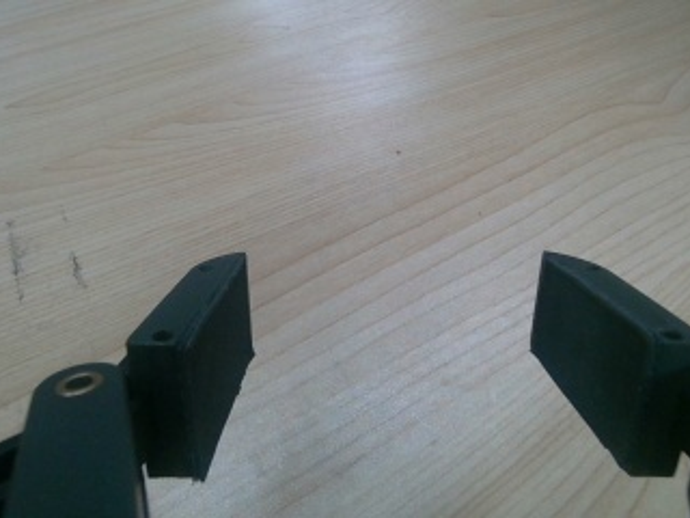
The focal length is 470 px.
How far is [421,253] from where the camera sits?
0.188 m

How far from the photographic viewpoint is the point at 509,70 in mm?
259

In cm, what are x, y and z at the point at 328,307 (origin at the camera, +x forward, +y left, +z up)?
(17.4, 0.6, -1.8)

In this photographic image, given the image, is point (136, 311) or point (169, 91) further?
point (169, 91)

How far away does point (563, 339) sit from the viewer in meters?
0.093

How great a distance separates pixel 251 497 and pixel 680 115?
26.7 cm

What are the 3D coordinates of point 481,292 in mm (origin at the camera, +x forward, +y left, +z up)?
(179, -52, -13)

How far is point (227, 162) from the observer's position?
21.6cm

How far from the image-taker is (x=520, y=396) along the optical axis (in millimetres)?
156

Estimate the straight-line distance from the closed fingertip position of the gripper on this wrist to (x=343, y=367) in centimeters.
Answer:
5.7

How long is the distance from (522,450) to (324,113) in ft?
0.572

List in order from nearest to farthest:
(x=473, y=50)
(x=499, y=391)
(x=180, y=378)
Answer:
1. (x=180, y=378)
2. (x=499, y=391)
3. (x=473, y=50)

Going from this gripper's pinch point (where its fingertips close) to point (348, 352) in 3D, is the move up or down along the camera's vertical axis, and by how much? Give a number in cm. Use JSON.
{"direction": "down", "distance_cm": 2.5}

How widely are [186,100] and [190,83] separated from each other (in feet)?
0.046

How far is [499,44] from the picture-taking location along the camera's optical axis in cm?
27.3

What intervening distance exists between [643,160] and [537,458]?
155 mm

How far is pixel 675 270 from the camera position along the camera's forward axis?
0.608 feet

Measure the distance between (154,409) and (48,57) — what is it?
273 mm

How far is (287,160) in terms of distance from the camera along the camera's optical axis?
8.56 inches

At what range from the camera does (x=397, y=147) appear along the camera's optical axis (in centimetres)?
22.2

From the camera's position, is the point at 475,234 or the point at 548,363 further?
the point at 475,234

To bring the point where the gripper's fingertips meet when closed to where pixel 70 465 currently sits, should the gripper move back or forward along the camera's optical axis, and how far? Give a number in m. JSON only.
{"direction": "back", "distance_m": 0.062}

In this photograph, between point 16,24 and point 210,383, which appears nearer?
point 210,383

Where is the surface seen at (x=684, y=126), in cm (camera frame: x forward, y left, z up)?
(23.4, -17.2, 6.7)

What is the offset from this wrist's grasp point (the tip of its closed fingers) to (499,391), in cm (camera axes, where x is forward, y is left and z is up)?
(4.4, -4.2, -3.7)

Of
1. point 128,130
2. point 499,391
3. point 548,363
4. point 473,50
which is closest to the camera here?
point 548,363

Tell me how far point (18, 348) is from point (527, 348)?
0.180 metres
